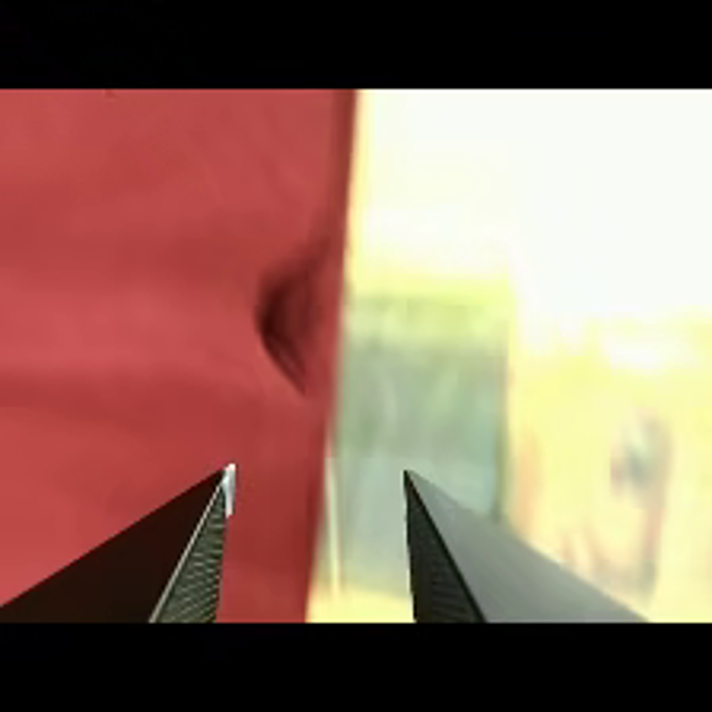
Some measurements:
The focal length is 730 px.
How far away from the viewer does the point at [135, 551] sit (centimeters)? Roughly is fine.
14cm

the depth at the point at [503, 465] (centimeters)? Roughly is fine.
27cm

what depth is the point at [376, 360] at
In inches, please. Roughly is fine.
11in

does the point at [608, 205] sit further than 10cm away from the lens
yep

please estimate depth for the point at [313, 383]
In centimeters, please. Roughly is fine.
28cm

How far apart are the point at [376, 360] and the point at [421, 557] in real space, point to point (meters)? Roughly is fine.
0.11m

